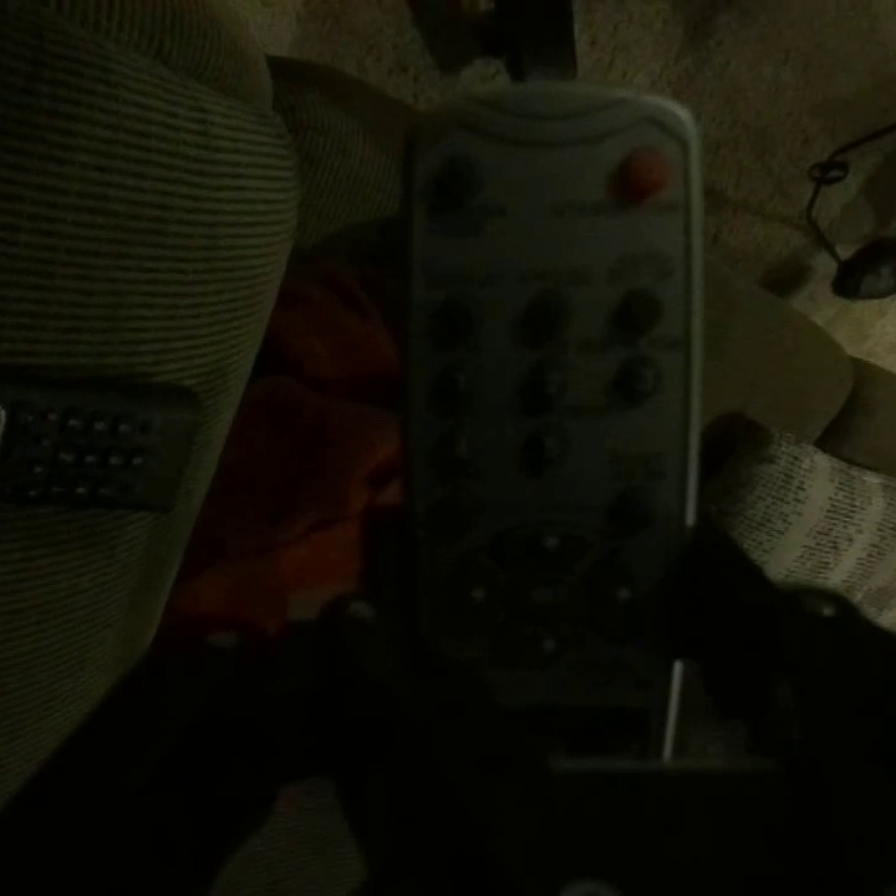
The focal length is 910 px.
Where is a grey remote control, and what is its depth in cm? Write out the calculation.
Pixel: (556, 191)
Opposite edges: (554, 82), (554, 706)
Size in pixels = 706 - 82 = 624 px
Real size ≈ 10.0 cm
Depth = focal length · real size / size in pixels = 910 · 10.0 / 624 = 14.6 cm
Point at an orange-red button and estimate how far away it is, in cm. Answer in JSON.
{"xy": [645, 178], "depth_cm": 13.7}
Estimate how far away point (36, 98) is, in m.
0.296
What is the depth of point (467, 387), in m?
0.144
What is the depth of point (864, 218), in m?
1.482
